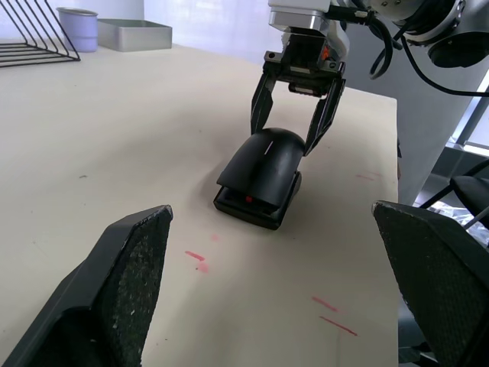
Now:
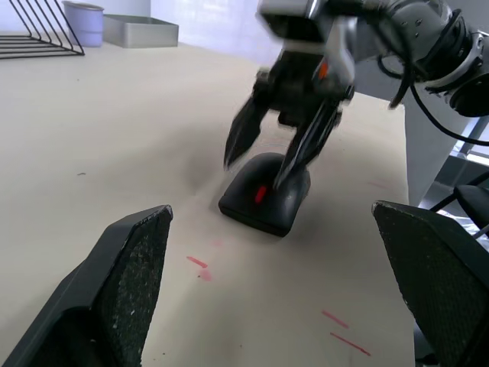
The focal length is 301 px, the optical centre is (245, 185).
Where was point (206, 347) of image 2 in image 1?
[206, 331]
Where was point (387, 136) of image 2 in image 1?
[379, 130]
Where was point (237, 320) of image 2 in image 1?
[233, 307]
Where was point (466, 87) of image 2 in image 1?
moved
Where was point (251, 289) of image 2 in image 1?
[247, 279]
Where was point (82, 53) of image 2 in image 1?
[78, 59]
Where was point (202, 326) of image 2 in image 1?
[201, 313]
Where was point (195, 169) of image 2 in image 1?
[192, 169]
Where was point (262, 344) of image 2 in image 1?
[257, 328]
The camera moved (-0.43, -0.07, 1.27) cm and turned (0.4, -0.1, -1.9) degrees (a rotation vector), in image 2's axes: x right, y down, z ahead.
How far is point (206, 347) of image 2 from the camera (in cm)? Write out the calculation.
Match in image 1: (206, 331)
Lens distortion: small
Corrected for the turn = (206, 331) rotated by (-0.4, 0.1, 1.9) degrees = (202, 332)
Shift in y = 332 − 347 = -15 px
Pixels from centre = 332 − 185 = 147 px
Depth = (focal length × move down − pixels from centre × move ahead) ÷ shift = (301 × (-0.07) − 147 × 1.27) ÷ (-15) = (-21.07 − 186.69) ÷ (-15) = -207.76 ÷ (-15) = 13.9 cm
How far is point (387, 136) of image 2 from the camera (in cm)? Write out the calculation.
Match in image 1: (379, 130)
Lens distortion: small
Corrected for the turn = (379, 130) rotated by (-0.4, 0.1, 1.9) degrees = (381, 137)
Shift in x = 381 − 387 = -6 px, too small to triangulate
Estimated depth ≈ 48.7 cm
